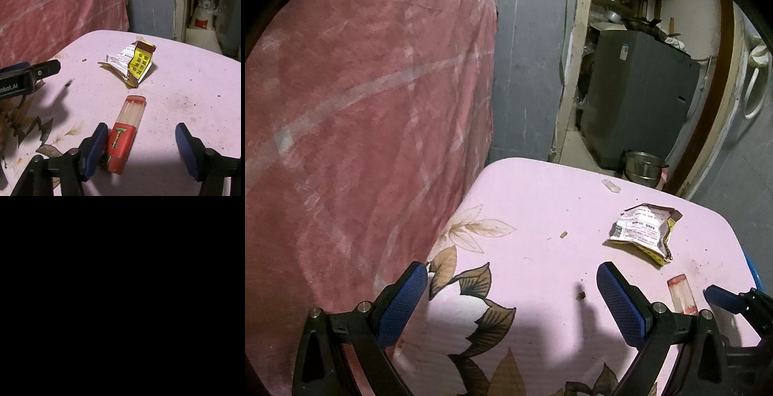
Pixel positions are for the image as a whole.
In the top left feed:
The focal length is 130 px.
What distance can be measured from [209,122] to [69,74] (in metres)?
0.201

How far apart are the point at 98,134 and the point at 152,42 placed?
185 mm

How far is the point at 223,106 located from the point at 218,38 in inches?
47.90

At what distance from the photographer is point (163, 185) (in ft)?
0.296

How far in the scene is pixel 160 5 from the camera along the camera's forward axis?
19.26 inches

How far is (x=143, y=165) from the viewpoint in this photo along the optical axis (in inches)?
4.13

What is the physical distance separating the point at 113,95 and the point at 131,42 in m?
0.119

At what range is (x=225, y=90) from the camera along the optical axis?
0.130 m

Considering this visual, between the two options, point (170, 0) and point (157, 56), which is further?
point (170, 0)

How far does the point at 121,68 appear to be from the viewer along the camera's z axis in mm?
164

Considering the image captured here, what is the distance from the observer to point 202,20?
1055mm

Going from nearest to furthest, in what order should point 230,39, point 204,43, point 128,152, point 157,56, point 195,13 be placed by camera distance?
1. point 128,152
2. point 157,56
3. point 230,39
4. point 204,43
5. point 195,13

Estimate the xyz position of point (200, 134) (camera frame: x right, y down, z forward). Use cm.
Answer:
(7.5, 3.7, 10.9)

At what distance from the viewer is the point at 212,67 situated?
156 mm

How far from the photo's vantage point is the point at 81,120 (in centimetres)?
14.5

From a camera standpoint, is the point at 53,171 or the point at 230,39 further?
the point at 230,39

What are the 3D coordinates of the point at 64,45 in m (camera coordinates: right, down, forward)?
(-0.148, -0.130, 0.304)
